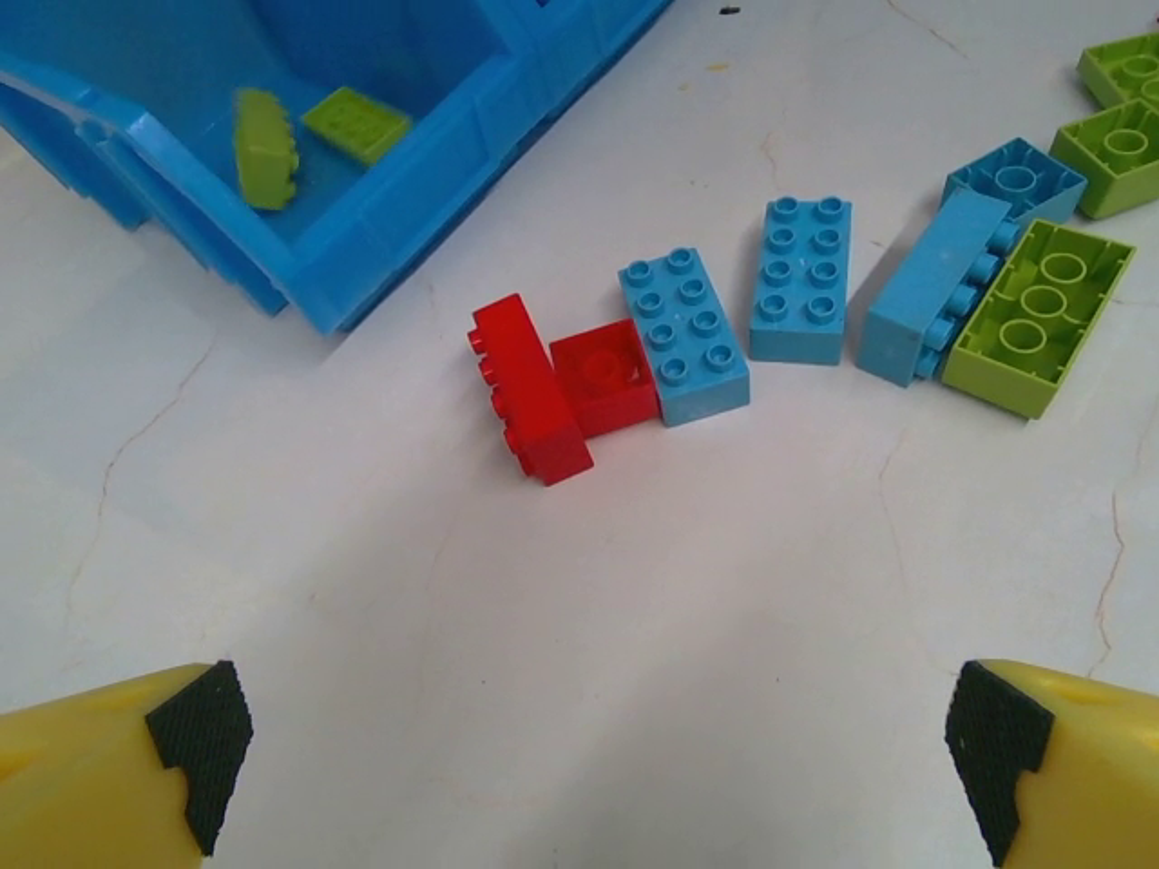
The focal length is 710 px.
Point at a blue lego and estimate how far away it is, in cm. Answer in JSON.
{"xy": [924, 306], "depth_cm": 22.4}
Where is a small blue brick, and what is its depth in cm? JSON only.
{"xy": [698, 362], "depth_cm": 24.5}
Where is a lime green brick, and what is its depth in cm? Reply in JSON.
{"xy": [1016, 352], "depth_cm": 21.8}
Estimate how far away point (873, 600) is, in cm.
21.1
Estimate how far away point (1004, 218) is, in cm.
23.7
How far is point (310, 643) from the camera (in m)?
0.24
